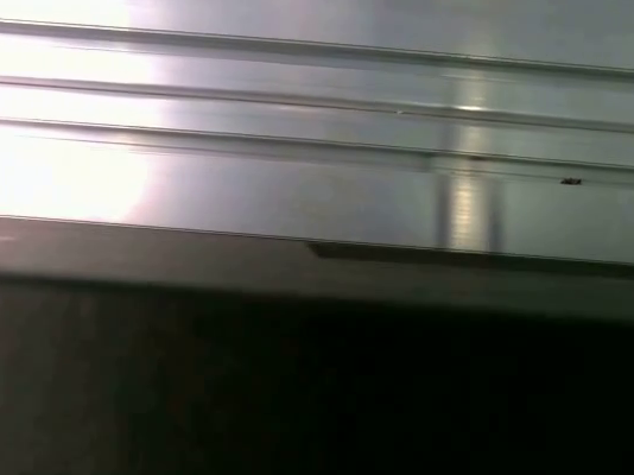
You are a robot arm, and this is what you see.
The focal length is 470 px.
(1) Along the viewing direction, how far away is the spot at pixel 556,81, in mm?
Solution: 202
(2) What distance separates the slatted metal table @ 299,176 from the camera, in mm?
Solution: 203
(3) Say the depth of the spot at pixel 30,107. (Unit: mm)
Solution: 193
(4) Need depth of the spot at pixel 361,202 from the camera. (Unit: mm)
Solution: 205
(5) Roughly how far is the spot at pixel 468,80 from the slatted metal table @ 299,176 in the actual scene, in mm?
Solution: 82
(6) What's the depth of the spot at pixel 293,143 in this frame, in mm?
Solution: 201
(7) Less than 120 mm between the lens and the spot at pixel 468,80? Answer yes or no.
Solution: No.
